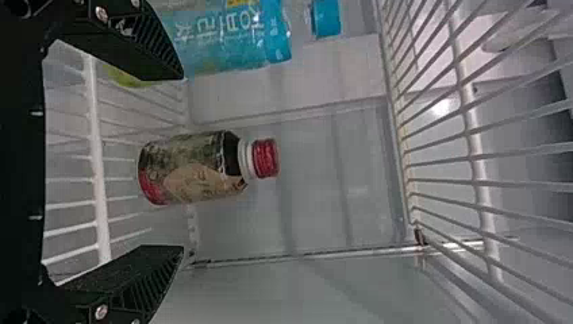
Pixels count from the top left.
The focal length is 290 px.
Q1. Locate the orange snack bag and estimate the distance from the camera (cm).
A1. not in the image

Q2. At which pixel can you see the dark-labelled red-capped bottle, and how far away, in cm?
A2. (195, 168), 26.1cm

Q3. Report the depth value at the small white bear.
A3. not in frame

Q4. From the camera, how far is point (434, 169)?
A4. 36.4cm

Q5. What's the distance from my viewpoint to point (362, 130)?
A5. 39.4cm

